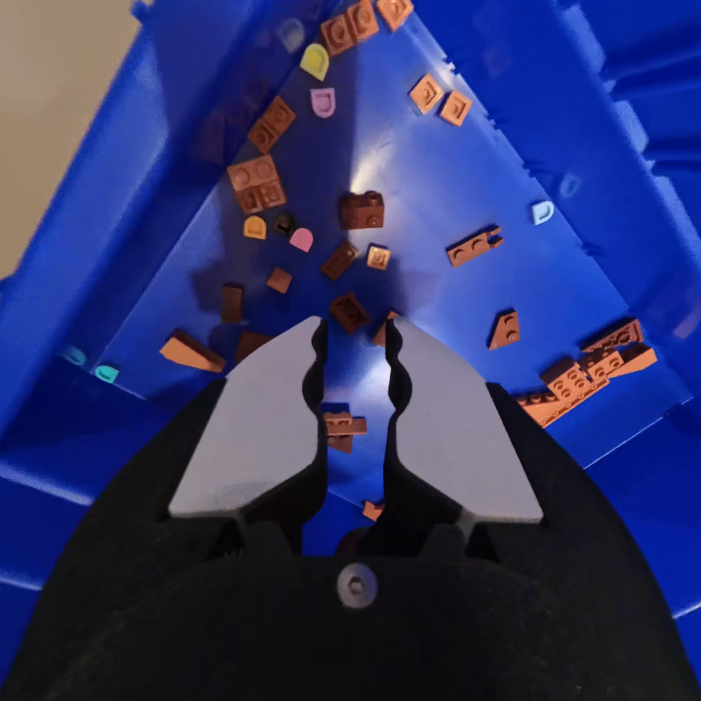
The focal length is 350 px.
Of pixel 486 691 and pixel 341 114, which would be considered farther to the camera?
pixel 341 114

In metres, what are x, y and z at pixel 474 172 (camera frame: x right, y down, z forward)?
(0.047, -0.067, 0.129)

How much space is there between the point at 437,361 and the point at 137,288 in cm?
11.6

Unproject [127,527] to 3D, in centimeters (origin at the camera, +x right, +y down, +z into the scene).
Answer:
(-3.8, 3.0, 6.1)

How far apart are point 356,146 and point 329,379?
10.0cm

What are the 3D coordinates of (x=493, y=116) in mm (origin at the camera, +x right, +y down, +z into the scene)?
(50, -82, 118)

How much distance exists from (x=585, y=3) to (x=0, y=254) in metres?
0.192

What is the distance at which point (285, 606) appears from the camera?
0.048 meters

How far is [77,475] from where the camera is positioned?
129 millimetres

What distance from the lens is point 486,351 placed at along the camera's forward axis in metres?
0.170

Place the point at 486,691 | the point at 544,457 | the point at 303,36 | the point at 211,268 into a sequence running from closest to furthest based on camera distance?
the point at 486,691 < the point at 544,457 < the point at 303,36 < the point at 211,268

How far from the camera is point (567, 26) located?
7.2cm

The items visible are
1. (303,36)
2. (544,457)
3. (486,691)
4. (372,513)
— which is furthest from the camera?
(372,513)

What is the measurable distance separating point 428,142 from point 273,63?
0.057m

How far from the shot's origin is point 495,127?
0.122 m

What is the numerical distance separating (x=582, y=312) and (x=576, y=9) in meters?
0.125

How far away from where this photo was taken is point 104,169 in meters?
0.078

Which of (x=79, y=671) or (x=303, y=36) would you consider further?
(x=303, y=36)

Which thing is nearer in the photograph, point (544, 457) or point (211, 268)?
point (544, 457)

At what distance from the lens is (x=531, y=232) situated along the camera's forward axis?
0.466 feet

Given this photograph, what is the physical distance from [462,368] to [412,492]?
0.043m

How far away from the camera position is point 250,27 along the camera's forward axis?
0.069 m

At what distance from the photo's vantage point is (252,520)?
6.4 centimetres
